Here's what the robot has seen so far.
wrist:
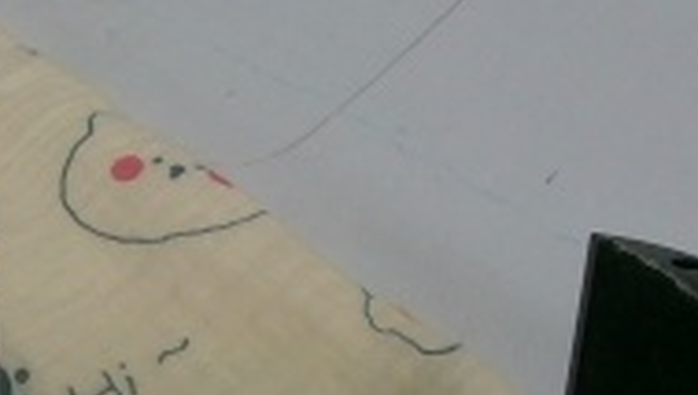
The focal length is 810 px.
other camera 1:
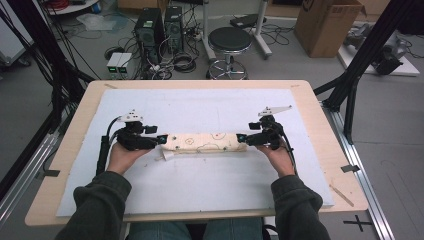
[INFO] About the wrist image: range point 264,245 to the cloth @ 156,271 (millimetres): 23
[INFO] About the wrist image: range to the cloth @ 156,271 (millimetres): 164
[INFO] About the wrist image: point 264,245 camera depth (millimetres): 168
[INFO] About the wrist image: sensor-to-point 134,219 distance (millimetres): 172
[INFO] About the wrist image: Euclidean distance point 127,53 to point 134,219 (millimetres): 87
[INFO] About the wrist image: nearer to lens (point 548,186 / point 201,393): point 201,393
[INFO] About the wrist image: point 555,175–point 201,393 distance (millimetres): 101
